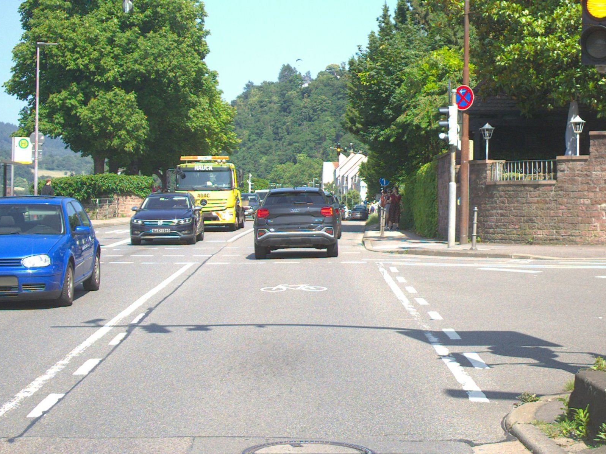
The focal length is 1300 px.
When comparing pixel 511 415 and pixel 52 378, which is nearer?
pixel 511 415

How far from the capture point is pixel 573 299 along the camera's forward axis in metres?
17.1

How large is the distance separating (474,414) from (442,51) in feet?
124

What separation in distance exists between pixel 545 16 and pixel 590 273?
1101 cm

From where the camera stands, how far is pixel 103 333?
13445mm

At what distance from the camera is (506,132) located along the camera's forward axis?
38732 millimetres

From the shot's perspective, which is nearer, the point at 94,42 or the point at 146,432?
the point at 146,432

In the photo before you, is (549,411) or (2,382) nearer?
(549,411)

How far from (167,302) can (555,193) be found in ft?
48.3

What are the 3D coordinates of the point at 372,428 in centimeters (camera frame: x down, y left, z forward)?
(128, -45, 832)

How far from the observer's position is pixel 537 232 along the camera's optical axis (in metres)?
29.8

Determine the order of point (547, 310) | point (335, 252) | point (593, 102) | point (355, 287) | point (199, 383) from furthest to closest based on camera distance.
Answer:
point (593, 102) → point (335, 252) → point (355, 287) → point (547, 310) → point (199, 383)

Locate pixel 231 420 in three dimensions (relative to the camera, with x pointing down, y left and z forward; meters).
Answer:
(1.27, 0.47, 8.58)

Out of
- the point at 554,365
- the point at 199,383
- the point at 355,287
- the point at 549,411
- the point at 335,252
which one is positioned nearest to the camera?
the point at 549,411

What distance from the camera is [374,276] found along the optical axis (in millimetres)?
20812

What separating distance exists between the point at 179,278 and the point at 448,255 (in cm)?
696

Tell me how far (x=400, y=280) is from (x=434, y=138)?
2791 cm

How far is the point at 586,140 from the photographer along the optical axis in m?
34.1

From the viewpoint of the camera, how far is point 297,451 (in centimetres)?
757

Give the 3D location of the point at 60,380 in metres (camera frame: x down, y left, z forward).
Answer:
(1.20, 1.91, 10.24)

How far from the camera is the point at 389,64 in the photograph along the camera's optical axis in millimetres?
46876

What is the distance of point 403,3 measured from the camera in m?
55.2

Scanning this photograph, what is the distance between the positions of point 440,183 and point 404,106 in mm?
6810
